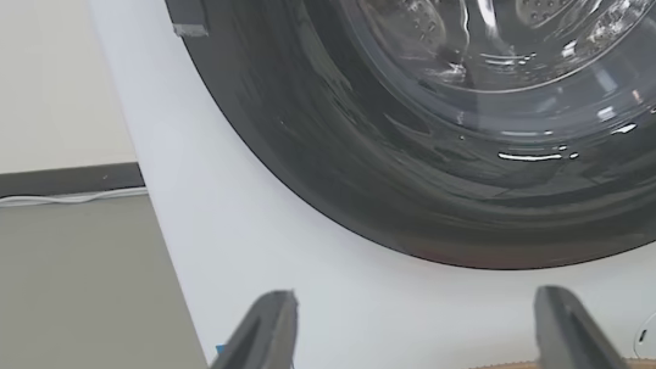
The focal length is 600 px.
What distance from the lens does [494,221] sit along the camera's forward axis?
469mm

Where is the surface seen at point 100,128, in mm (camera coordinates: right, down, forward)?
(-398, -96, 1139)

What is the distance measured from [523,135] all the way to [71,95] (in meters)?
0.88

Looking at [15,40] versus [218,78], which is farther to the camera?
[15,40]

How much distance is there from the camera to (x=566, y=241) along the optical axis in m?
0.47

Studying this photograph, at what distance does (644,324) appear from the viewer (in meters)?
0.58

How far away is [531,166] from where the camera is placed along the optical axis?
455 mm

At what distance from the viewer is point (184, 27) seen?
0.40 m

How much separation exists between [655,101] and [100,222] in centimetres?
93.1

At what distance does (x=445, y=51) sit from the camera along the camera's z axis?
44.8 cm

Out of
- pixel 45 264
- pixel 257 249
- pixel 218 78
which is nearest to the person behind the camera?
pixel 218 78

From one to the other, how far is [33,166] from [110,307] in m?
0.42

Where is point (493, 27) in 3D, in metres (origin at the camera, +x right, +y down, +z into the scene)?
(0.124, -0.118, 0.445)

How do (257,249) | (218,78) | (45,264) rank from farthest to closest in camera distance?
(45,264)
(257,249)
(218,78)

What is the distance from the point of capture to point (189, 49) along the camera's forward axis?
16.27 inches

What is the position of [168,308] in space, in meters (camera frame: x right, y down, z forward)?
(-0.220, 0.176, 0.870)

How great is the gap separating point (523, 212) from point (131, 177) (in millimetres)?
867

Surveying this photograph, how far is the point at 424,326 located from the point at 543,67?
27.4 cm

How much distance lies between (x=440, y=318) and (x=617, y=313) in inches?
7.22

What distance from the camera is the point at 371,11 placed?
430mm

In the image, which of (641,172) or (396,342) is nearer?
(641,172)

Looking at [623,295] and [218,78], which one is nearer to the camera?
[218,78]

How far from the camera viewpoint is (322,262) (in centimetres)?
53.4
